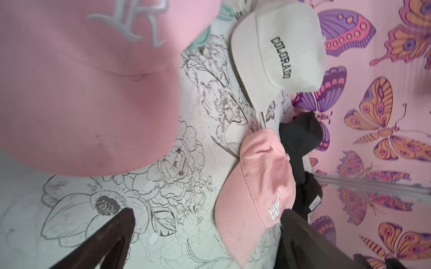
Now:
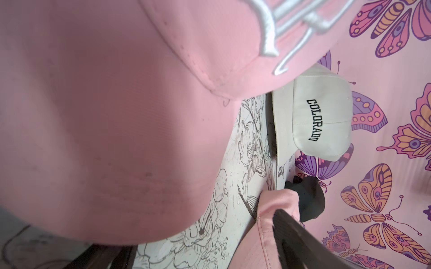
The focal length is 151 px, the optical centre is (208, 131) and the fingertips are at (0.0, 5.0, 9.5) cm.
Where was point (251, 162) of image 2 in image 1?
[223, 115]
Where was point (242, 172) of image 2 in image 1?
[213, 125]
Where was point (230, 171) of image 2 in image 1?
[199, 126]
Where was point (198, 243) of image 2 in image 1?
[179, 181]
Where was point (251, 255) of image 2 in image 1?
[236, 184]
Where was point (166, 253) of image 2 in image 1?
[151, 188]
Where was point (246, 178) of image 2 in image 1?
[221, 129]
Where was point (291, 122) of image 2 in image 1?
[261, 67]
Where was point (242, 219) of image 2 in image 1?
[225, 161]
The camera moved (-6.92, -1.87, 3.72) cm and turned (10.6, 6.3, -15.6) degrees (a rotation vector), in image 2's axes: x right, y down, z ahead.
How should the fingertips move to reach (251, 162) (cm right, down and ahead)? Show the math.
Same point in image 1: (223, 115)
Lens distortion: small
Without the rotation = (223, 115) rotated by (-10.6, -6.3, 15.6) degrees = (206, 145)
Shift in x = 206 - 251 = -45 px
Pixels from centre = 206 - 208 = -2 px
Depth = (focal length * move right - pixels from centre * move ahead) / shift = (151 * (-6.92) - (-2) * 3.72) / (-45) = (-1044.92 - (-7.44)) / (-45) = -1037.48 / (-45) = 23.1 cm
Right of the camera: about 6.6 cm
Down from the camera: about 4.4 cm
From the fingertips = (right, down, depth) - fingertips = (6.6, 4.4, 23.1) - (0.0, 5.0, 9.5) = (6.6, -0.6, 13.6) cm
Between the fingers? no
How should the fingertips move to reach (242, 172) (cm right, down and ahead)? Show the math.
Same point in image 1: (213, 125)
Lens distortion: small
Without the rotation = (213, 125) rotated by (-10.6, -6.3, 15.6) degrees = (194, 152)
Shift in x = 194 - 242 = -48 px
Pixels from centre = 194 - 208 = -14 px
Depth = (focal length * move right - pixels from centre * move ahead) / shift = (151 * (-6.92) - (-14) * 3.72) / (-48) = (-1044.92 - (-52.08)) / (-48) = -992.84 / (-48) = 20.7 cm
Right of the camera: about 4.6 cm
Down from the camera: about 5.2 cm
From the fingertips = (right, down, depth) - fingertips = (4.6, 5.2, 20.7) - (0.0, 5.0, 9.5) = (4.6, 0.2, 11.2) cm
Between the fingers? no
